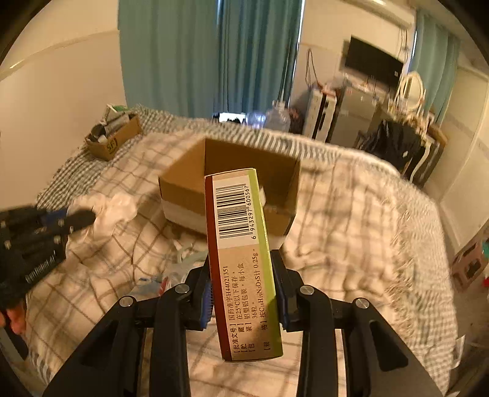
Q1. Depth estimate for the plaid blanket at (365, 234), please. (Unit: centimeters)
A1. 35.6 centimeters

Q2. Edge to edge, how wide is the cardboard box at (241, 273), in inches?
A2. 1.2 inches

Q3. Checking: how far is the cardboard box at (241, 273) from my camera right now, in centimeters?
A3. 8.4 centimeters

